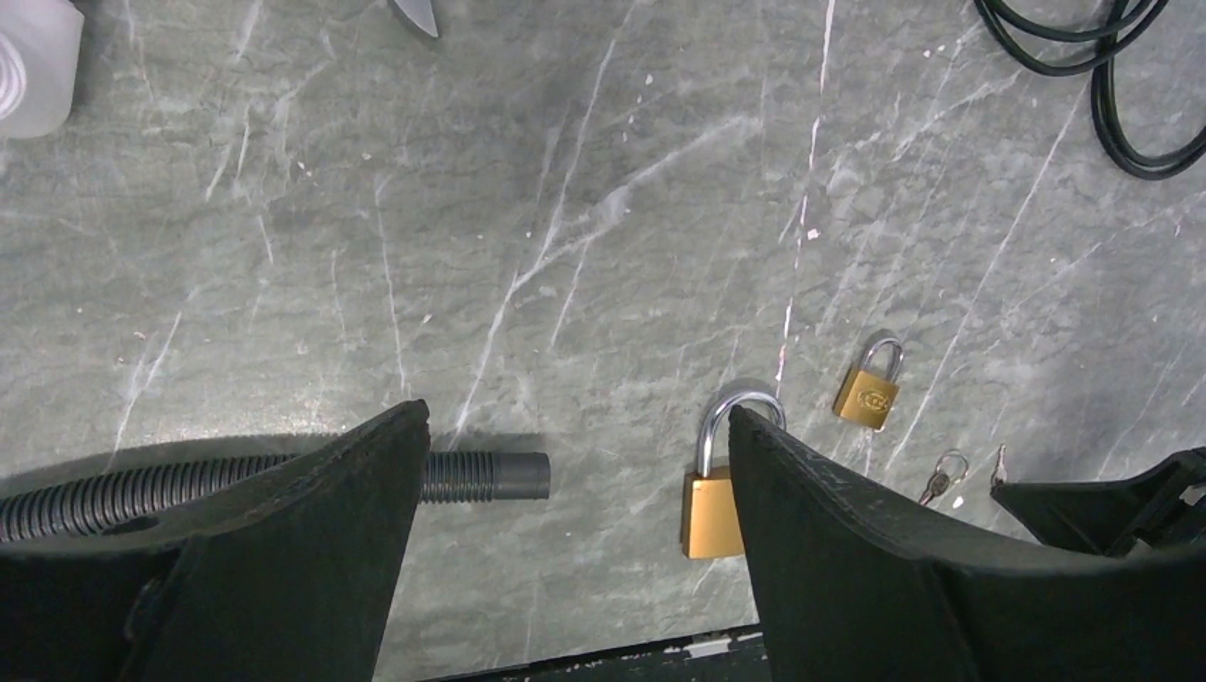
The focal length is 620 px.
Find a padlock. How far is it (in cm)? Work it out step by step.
Pixel: (868, 391)
Edges: (856, 421), (892, 335)
Size in the image = √((892 − 856)² + (421 − 335)²) = 93 px
Actual size ≈ 5.9 cm
Distance = focal length × actual size / size in the image = 620 × 5.9 / 93 = 39.3 cm
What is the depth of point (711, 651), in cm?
39.6
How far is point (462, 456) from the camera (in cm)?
29.5
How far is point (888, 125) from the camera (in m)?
0.349
